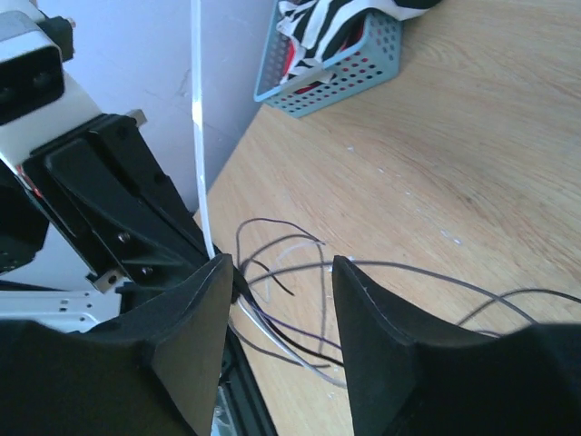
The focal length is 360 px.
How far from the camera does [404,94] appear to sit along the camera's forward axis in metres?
0.44

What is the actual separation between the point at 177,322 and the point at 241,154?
25.67 inches

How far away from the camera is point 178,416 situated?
8.0 cm

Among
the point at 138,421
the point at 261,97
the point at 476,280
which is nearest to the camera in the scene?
the point at 138,421

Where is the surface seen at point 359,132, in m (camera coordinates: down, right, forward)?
(-0.118, 0.090, 0.478)

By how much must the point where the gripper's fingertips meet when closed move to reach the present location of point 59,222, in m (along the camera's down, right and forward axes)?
(-0.016, -0.129, 0.054)

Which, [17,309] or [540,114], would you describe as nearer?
[540,114]

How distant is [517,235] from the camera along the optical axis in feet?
0.97

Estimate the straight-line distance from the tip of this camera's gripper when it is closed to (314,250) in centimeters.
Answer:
32.4

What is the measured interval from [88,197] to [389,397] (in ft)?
0.60

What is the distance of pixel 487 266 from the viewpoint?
0.31 metres

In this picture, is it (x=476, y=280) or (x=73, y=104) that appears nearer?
(x=73, y=104)

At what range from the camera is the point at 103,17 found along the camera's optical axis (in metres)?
0.58

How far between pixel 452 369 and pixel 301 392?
16.12 inches

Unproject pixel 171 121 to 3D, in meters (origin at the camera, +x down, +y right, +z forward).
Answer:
(-0.204, -0.250, 0.733)

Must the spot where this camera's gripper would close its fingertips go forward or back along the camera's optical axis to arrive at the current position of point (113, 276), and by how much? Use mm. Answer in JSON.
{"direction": "forward", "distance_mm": 85}

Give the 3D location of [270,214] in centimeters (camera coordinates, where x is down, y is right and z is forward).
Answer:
(-0.9, -3.6, 57.2)

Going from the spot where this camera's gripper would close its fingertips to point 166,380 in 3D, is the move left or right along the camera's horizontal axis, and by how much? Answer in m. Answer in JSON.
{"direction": "left", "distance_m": 0.020}

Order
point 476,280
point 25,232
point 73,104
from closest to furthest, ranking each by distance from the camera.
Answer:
point 73,104 → point 25,232 → point 476,280

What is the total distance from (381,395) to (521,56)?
0.39 m

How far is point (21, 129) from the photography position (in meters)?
0.19

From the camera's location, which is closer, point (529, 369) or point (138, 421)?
point (529, 369)

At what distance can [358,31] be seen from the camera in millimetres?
425

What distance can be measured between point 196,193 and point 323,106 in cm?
42.7

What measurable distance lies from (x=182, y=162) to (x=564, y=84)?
68.4 cm

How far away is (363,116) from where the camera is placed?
1.579 ft

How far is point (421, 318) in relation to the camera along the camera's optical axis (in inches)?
3.17
